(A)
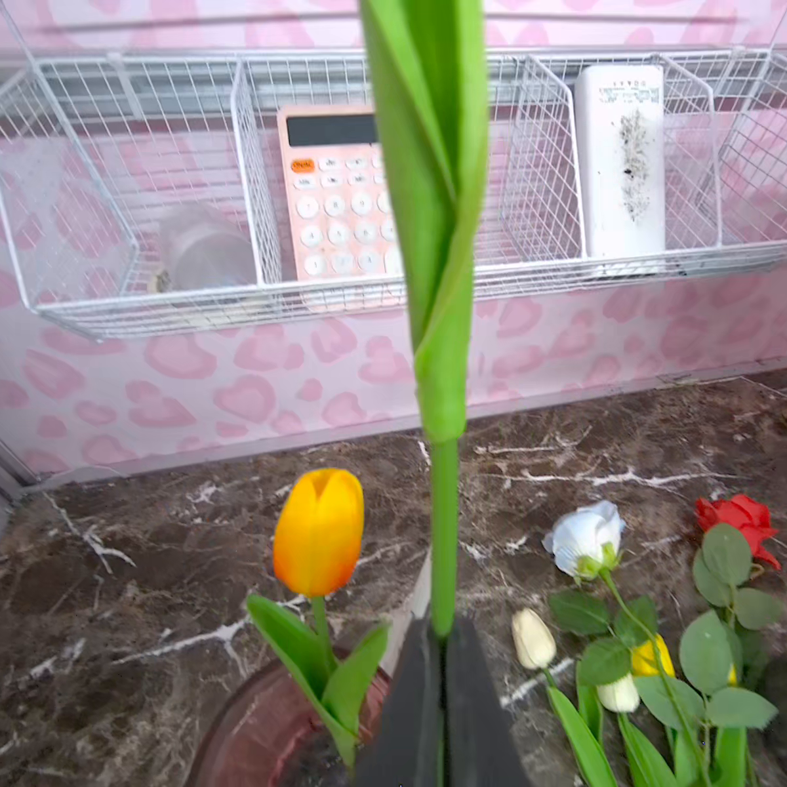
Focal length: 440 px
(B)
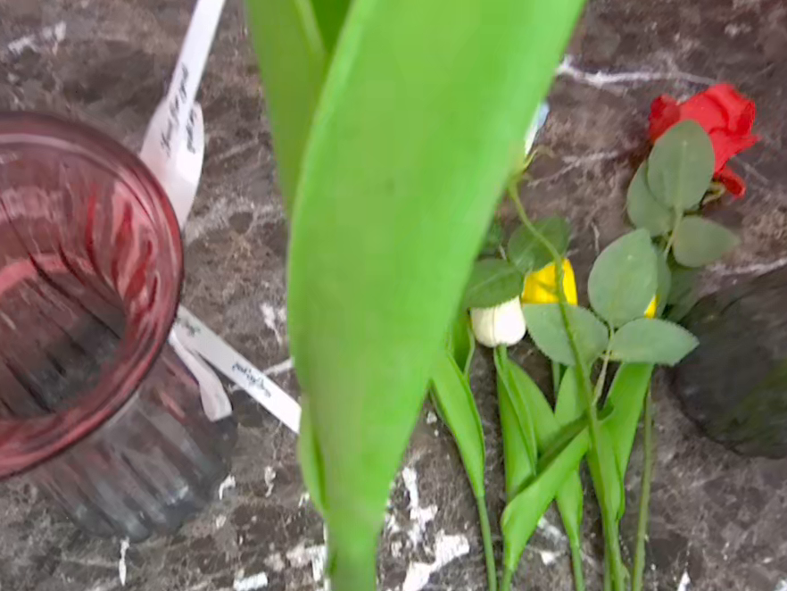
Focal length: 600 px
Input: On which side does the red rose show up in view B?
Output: Right
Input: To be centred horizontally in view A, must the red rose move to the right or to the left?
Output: Left
